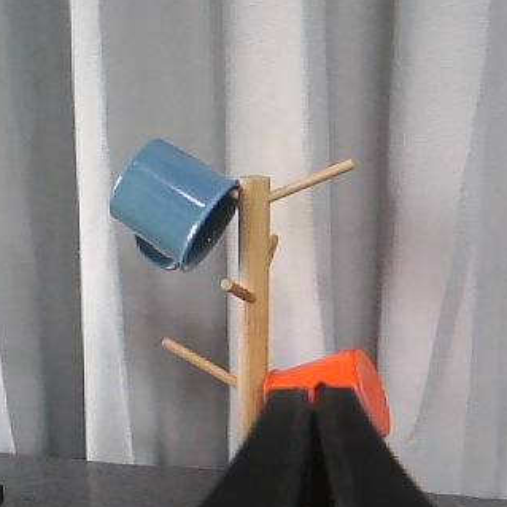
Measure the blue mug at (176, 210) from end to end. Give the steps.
Physical size: about 8.1 cm
Edges: (120, 175), (218, 236)
Size in pixels = sqrt((218 - 120)^2 + (236 - 175)^2) = 115 px
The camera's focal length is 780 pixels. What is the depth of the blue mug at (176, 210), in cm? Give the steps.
Distance = focal length * physical size / size in pixels = 780 * 8.1 / 115 = 54.9 cm
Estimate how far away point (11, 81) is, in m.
0.697
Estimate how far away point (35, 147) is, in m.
0.714
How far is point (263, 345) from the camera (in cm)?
56.8
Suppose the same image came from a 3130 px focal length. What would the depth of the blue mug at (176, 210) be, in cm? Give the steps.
Distance = focal length * physical size / size in pixels = 3130 * 8.1 / 115 = 220.5 cm
